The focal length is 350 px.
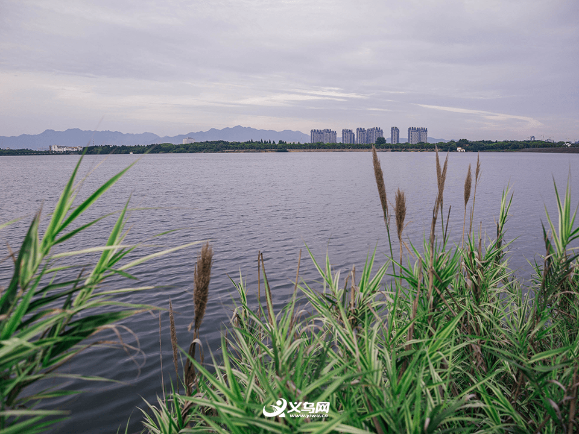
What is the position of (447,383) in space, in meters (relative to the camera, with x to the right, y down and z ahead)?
(1.20, 1.27, 2.69)

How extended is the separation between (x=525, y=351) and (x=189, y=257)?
541 inches

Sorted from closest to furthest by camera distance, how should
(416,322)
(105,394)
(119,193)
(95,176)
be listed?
1. (416,322)
2. (105,394)
3. (119,193)
4. (95,176)

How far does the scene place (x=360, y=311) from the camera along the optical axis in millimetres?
3288

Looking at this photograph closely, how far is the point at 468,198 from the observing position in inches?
159

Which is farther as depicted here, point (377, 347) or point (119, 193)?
point (119, 193)

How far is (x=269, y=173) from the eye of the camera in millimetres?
67017

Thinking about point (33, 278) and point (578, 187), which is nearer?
point (33, 278)

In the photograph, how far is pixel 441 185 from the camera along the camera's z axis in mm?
2943

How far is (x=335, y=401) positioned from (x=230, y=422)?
32.8 inches

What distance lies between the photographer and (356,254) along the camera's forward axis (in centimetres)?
1585

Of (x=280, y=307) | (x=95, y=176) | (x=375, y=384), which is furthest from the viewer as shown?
(x=95, y=176)

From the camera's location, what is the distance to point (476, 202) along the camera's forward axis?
29.3 metres

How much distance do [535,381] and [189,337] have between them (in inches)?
330

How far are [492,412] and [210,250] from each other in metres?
2.48

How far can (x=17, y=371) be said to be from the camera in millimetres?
1740

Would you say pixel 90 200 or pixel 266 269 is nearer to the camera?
pixel 90 200

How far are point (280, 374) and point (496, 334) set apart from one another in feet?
10.7

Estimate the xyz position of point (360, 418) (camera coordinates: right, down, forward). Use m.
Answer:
(0.42, 1.17, 2.06)

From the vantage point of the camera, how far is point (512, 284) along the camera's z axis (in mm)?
7892

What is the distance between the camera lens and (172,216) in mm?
23543

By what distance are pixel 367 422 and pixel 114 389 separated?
6.79 meters

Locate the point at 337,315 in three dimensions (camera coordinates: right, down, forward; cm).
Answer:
(46, 95, 340)
